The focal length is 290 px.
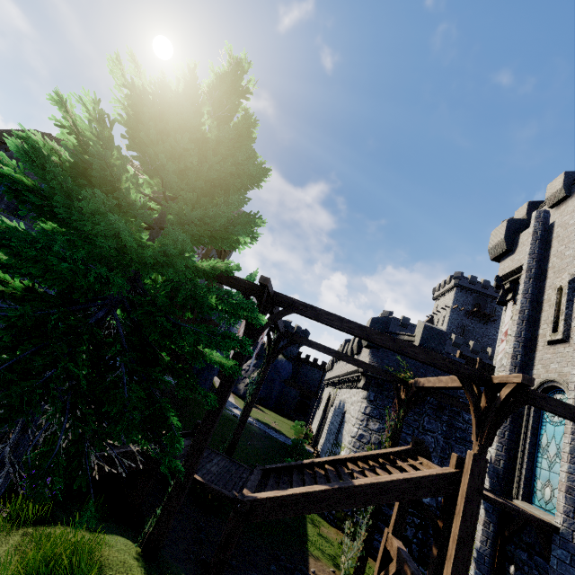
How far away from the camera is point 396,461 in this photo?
959cm

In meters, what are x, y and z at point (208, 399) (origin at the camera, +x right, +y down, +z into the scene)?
(-1.58, 2.25, 5.79)

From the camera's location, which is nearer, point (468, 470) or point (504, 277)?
point (468, 470)

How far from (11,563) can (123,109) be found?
7.65 meters

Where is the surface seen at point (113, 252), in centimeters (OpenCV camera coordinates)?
(-227, -45, 375)

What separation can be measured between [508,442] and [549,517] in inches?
95.8

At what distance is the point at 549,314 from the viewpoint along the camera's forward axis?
10.9 meters

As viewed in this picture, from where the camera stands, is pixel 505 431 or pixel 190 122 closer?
pixel 190 122

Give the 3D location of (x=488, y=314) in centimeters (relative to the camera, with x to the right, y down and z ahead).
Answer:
(3820, 521, 5469)

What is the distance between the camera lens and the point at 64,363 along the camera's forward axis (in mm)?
3457

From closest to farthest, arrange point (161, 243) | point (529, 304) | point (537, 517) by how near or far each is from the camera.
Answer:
1. point (161, 243)
2. point (537, 517)
3. point (529, 304)

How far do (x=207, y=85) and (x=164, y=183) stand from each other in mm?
2394

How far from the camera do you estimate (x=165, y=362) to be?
5.51m

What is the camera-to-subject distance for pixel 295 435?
122 feet

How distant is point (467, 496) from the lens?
6.32 meters

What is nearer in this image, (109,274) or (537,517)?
(109,274)

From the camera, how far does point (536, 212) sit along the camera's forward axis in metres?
13.3

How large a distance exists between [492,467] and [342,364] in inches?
800

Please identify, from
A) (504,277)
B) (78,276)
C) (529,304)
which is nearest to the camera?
(78,276)

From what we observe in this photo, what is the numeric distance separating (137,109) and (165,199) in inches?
60.5

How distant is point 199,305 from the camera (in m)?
5.16

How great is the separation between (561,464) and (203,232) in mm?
10893

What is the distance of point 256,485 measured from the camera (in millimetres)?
8836
